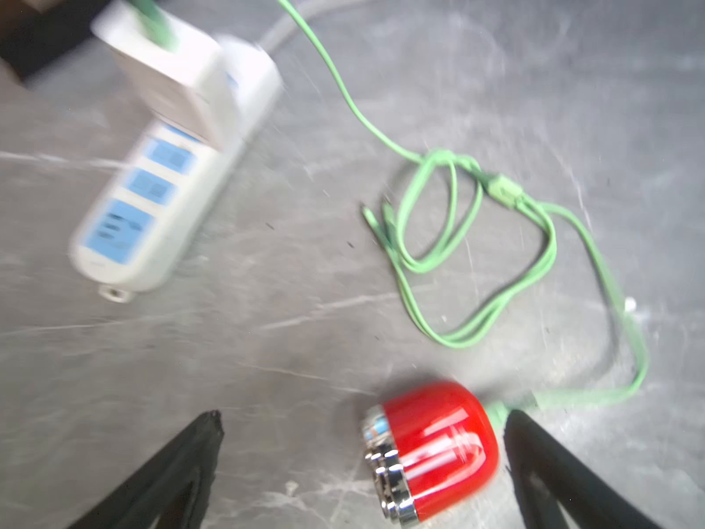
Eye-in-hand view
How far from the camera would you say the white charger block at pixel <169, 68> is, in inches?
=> 6.2
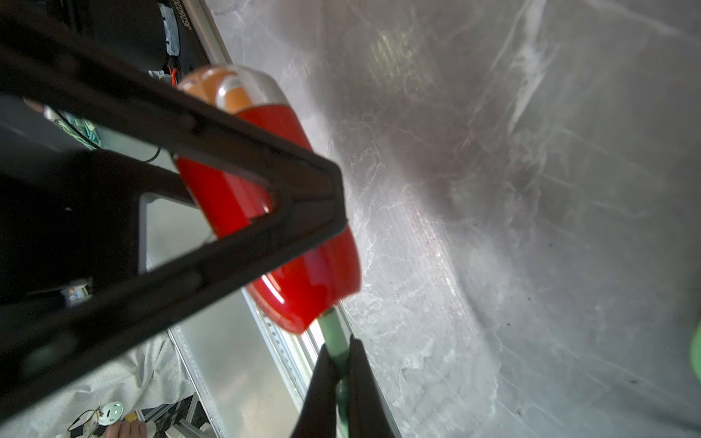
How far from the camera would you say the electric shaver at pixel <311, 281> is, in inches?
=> 2.8
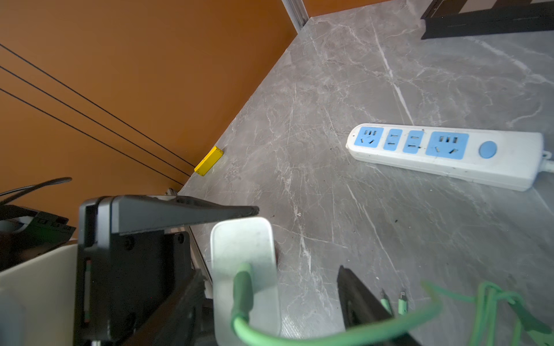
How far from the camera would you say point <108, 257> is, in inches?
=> 4.2
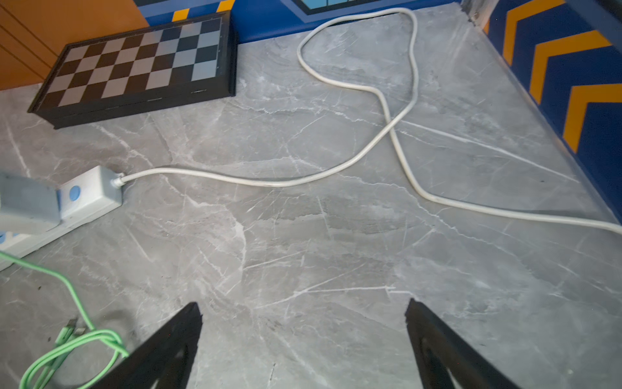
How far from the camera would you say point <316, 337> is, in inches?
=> 8.0
